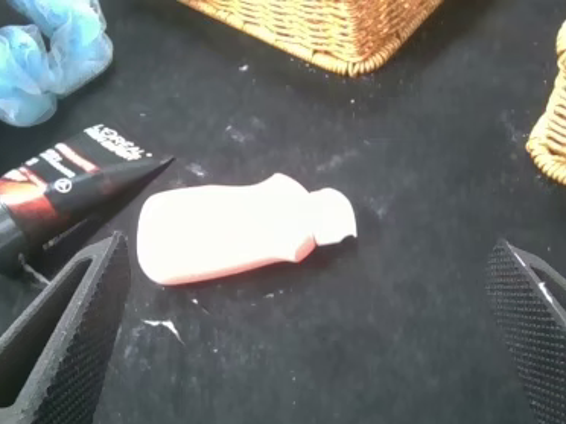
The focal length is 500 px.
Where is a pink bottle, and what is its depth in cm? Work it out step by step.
Pixel: (218, 230)
Endpoints: (137, 243), (352, 210)
Apparent size = sqrt((352 - 137)^2 + (243 - 210)^2) = 218 px
True size: about 11.8 cm
Distance = focal length * true size / apparent size = 500 * 11.8 / 218 = 27.1 cm
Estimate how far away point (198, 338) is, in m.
0.267
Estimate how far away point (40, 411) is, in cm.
8.0
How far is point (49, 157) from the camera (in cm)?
31.8
